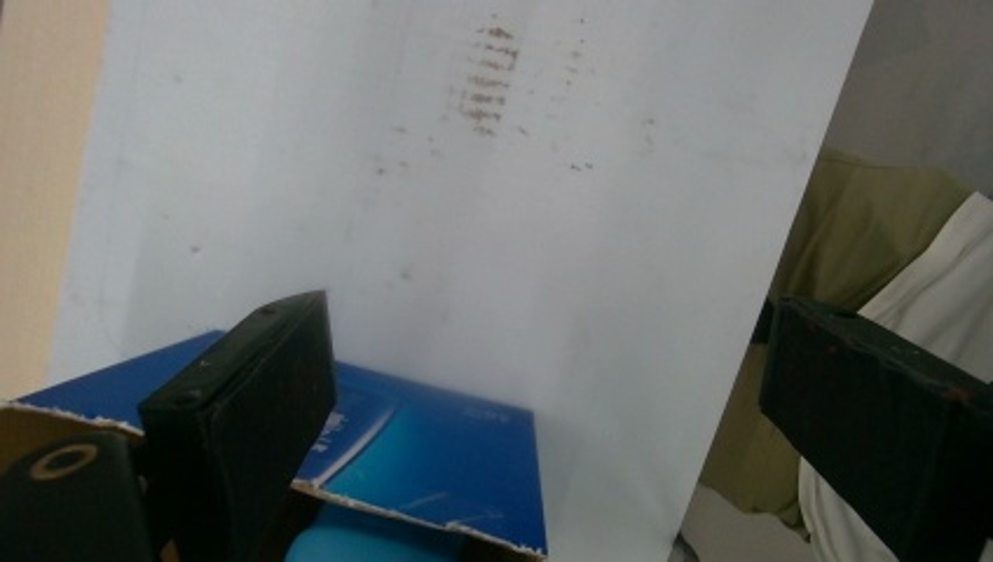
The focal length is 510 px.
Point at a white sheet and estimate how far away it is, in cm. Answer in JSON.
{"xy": [469, 235], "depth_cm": 36.3}
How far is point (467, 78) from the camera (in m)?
0.349
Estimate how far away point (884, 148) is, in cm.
98.5
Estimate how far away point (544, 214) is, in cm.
36.1
